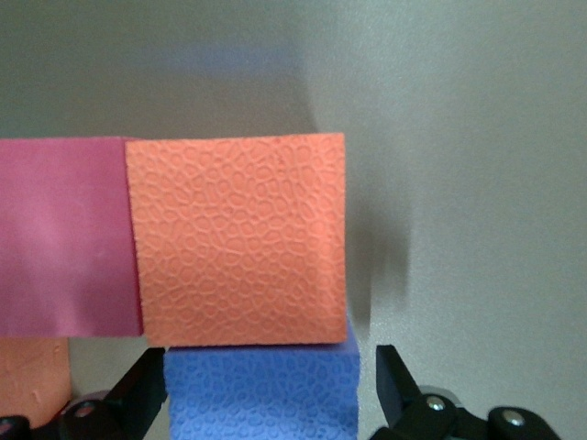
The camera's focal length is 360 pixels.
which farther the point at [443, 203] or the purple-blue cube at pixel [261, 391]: the point at [443, 203]
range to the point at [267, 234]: 9.8cm
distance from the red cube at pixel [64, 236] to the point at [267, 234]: 5.8cm
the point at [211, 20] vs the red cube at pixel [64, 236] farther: the point at [211, 20]
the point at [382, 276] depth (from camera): 16.6cm
